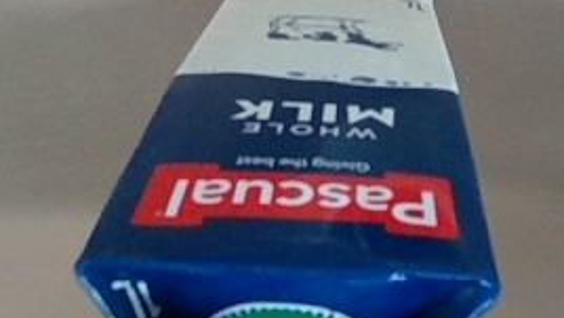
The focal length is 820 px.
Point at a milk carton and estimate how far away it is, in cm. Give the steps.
Pixel: (287, 262)
Edges: (105, 313), (488, 231)
Size in the image = √((488 − 105)² + (313 − 231)²) = 392 px
Real size ≈ 6.6 cm
Depth = focal length × real size ÷ size in the image = 820 × 6.6 ÷ 392 = 13.8 cm
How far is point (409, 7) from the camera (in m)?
0.283
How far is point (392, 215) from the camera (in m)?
0.146
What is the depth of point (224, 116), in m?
0.180
